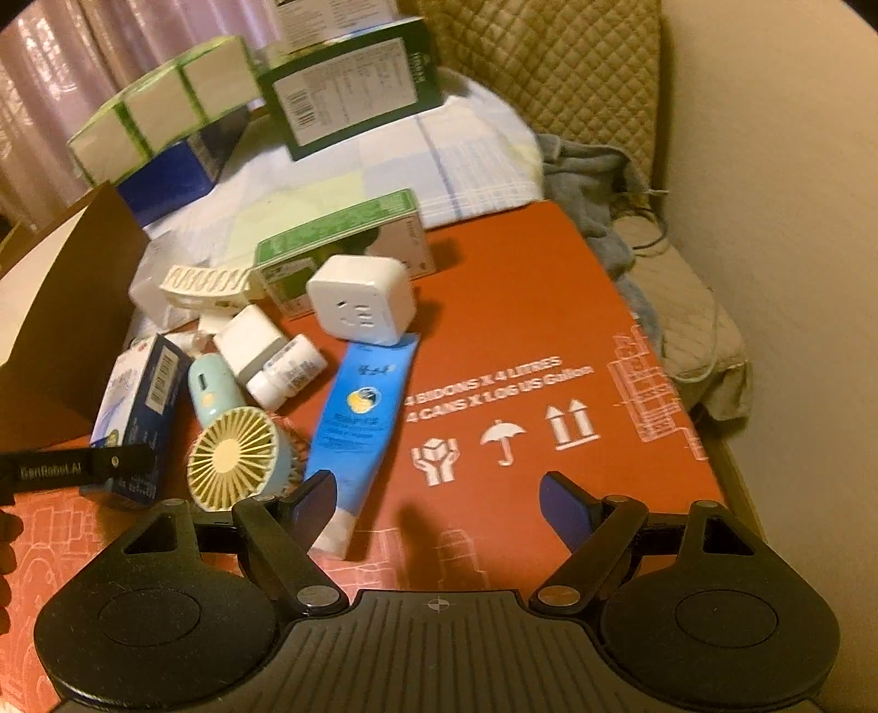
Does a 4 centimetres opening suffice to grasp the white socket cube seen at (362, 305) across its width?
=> no
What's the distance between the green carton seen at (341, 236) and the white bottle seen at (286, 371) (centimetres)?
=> about 9.1 centimetres
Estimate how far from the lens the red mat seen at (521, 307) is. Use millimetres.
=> about 257 millimetres
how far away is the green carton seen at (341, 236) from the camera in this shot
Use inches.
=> about 9.6 inches
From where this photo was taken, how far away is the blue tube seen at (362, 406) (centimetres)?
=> about 22.9 centimetres
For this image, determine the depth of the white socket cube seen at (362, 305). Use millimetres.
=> about 231 millimetres
